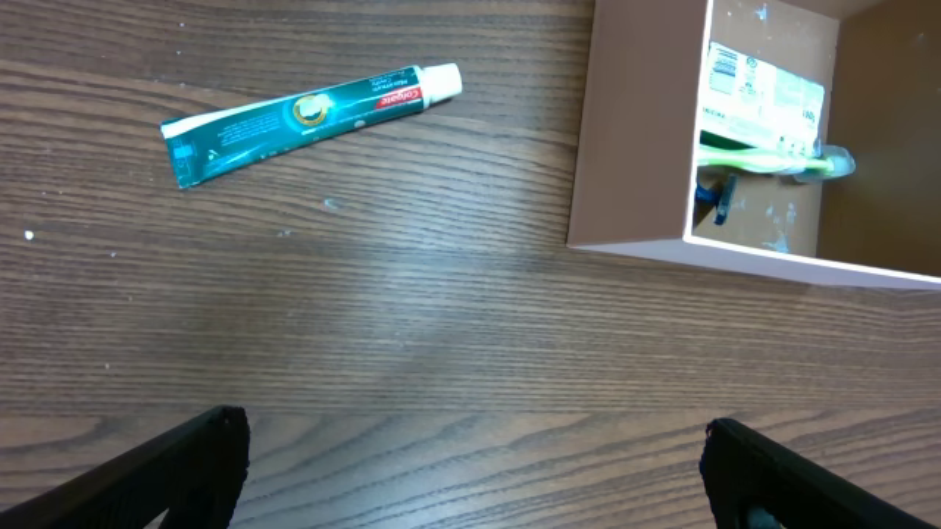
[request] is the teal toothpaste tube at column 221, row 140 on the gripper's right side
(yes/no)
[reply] No
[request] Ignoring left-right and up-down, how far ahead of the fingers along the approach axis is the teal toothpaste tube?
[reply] Around 6.2 inches
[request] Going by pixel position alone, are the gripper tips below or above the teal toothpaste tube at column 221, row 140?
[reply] Below
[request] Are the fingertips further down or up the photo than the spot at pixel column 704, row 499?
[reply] Up
